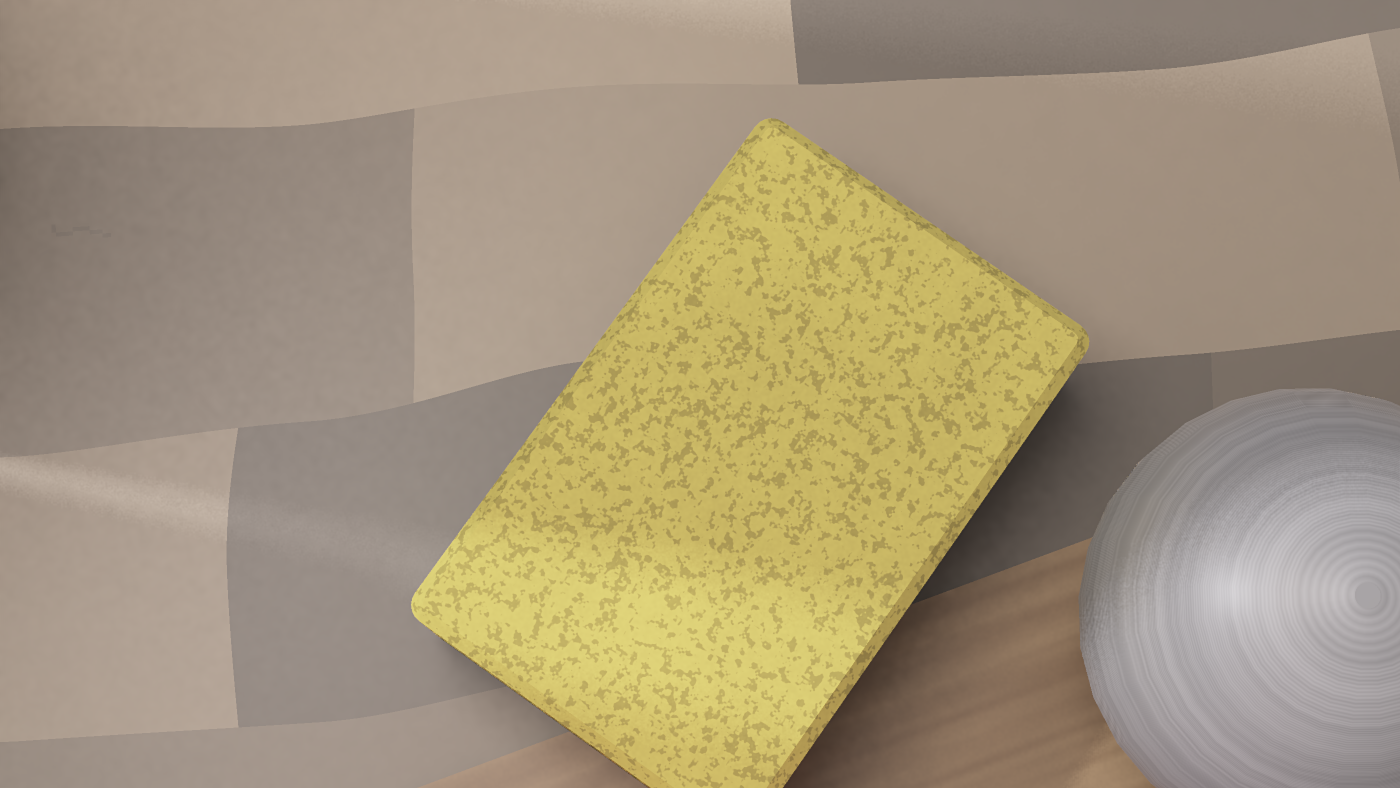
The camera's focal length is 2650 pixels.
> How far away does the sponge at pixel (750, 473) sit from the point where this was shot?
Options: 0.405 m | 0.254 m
0.405 m
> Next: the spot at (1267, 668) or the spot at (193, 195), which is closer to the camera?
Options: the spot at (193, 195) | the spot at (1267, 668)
the spot at (1267, 668)
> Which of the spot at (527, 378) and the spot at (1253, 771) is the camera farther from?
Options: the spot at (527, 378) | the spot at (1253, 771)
the spot at (527, 378)
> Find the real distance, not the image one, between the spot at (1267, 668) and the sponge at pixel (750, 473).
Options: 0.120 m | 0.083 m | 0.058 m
0.083 m
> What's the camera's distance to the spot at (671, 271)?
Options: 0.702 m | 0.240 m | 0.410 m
0.410 m
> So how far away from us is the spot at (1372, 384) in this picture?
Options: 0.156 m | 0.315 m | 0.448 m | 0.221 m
0.448 m
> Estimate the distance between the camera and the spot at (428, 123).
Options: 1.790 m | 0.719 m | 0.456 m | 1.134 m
0.456 m
